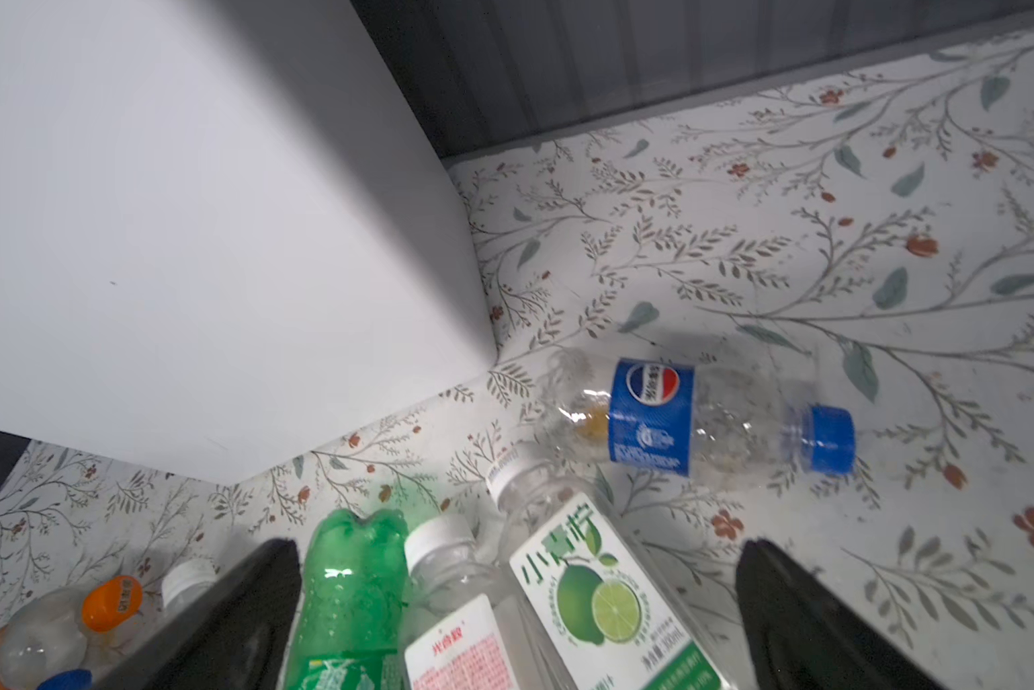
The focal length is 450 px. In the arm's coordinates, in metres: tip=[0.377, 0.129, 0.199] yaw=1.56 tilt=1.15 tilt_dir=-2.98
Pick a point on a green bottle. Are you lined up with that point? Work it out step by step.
Green bottle: pixel (342, 662)
Spot straight below the gripper: (631, 622)
Gap right in the picture ≈ -0.144 m
Gap up in the picture ≈ -0.011 m
Picture right, in the arm's axes = (cos(yaw), sin(yaw)) = (cos(1.56), sin(1.56)) = (0.011, 1.000)
Picture up, in the arm's axes = (-sin(yaw), cos(yaw)) = (-1.000, 0.011)
Move = gap right × picture right + gap up × picture up = -0.144 × (0.011, 1.000) + (-0.011) × (-1.000, 0.011) = (0.009, -0.144) m
New position = tip + move = (0.377, 0.129) + (0.009, -0.144) = (0.386, -0.015) m
Distance to move = √(0.009² + (-0.144)²) = 0.144 m
Lined up (within 0.02 m)? 0.144 ≥ 0.02, so no
